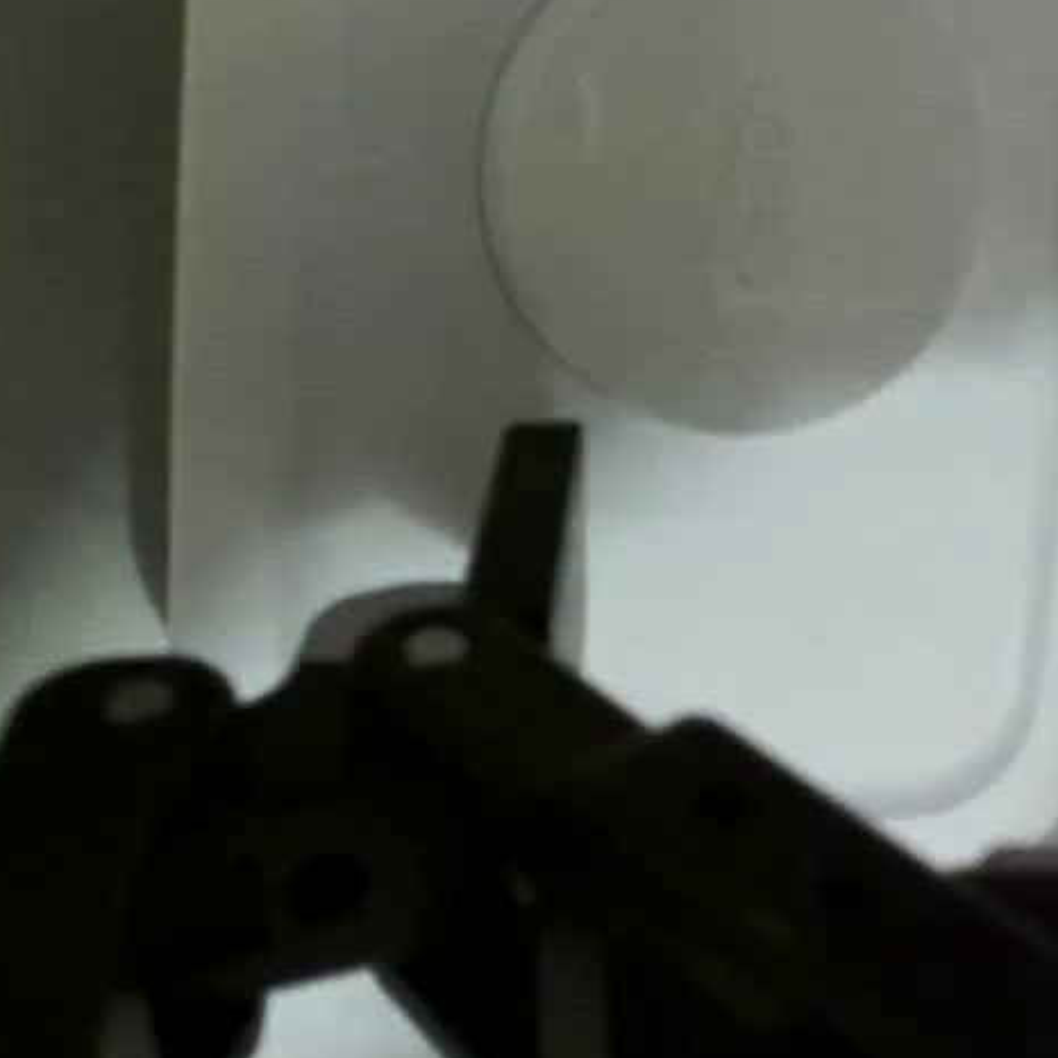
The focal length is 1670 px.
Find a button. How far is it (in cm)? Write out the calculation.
Location: (739, 178)
Opposite edges: (483, 155), (976, 200)
Size in pixels = √((976 - 483)² + (200 - 155)²) = 495 px
Physical size ≈ 5.3 cm
Depth = focal length · physical size / size in pixels = 1670 · 5.3 / 495 = 17.9 cm
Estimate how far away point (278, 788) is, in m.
0.11
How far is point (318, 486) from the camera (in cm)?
16.8
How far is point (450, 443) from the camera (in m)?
0.17
